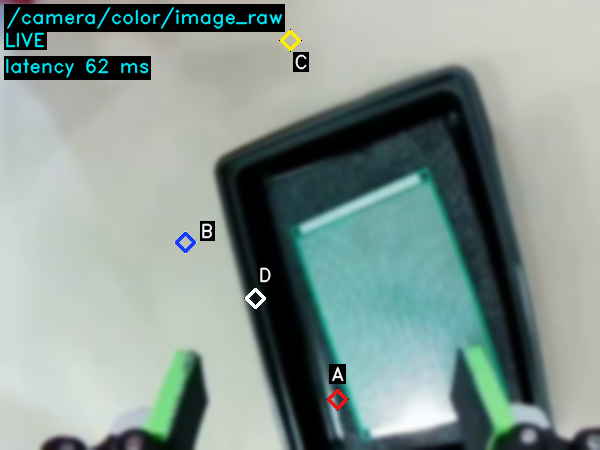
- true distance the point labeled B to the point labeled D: 8.6 cm
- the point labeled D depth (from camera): 23.1 cm
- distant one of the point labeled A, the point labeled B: the point labeled B
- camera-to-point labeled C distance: 25.7 cm
